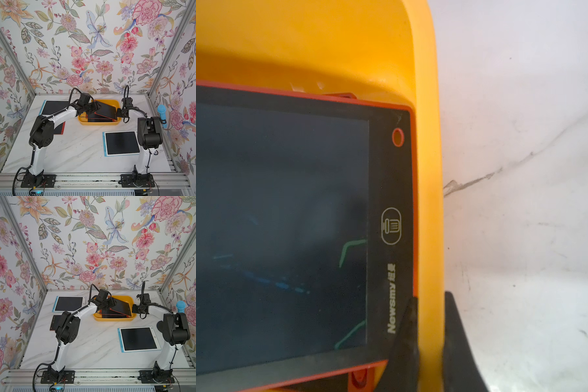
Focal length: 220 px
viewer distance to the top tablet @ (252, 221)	3.9 in.
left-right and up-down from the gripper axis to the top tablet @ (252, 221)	Left: 3.0 in and up: 1.2 in.
